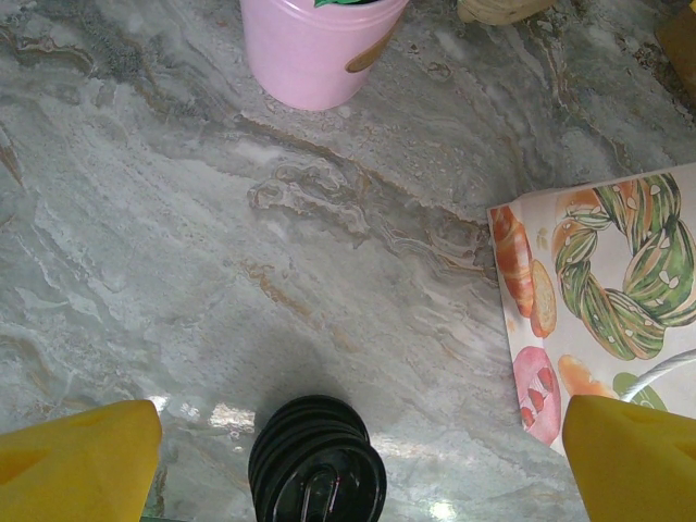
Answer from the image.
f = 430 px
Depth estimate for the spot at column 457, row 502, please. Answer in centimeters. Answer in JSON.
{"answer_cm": 39}
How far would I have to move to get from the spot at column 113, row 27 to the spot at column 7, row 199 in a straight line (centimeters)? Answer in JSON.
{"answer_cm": 16}
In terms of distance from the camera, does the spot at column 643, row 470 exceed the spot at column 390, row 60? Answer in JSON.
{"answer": false}
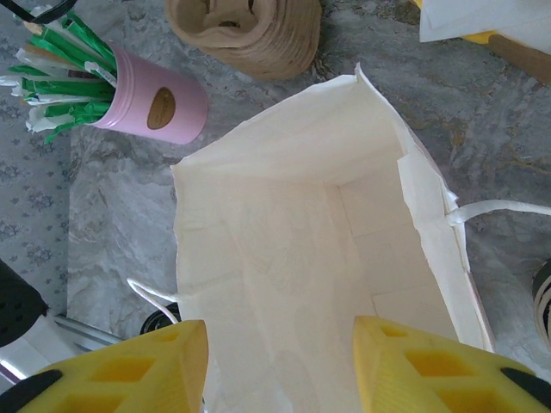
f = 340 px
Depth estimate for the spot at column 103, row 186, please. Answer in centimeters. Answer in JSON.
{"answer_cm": 65}
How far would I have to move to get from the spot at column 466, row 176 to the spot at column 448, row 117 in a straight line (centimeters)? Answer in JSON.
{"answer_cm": 7}
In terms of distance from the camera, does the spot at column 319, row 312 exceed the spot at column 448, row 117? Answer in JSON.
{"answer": false}
